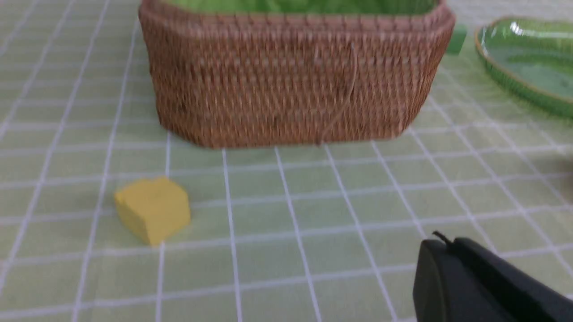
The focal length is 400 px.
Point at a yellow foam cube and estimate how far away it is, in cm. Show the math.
Location: (152, 201)
Opposite edges: (126, 226), (181, 187)
Apparent size = √((181 - 126)² + (226 - 187)²) = 67 px
Real size ≈ 4.7 cm
Distance from the camera = focal length × real size / apparent size = 400 × 4.7 / 67 = 28.1 cm
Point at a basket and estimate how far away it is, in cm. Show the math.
Location: (271, 79)
Opposite edges: (150, 74), (434, 74)
Apparent size = 434 - 150 = 284 px
Real size ≈ 25.1 cm
Distance from the camera = focal length × real size / apparent size = 400 × 25.1 / 284 = 35.4 cm
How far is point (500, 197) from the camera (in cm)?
34.5
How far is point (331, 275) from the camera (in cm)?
27.3
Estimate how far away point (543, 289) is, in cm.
8.6
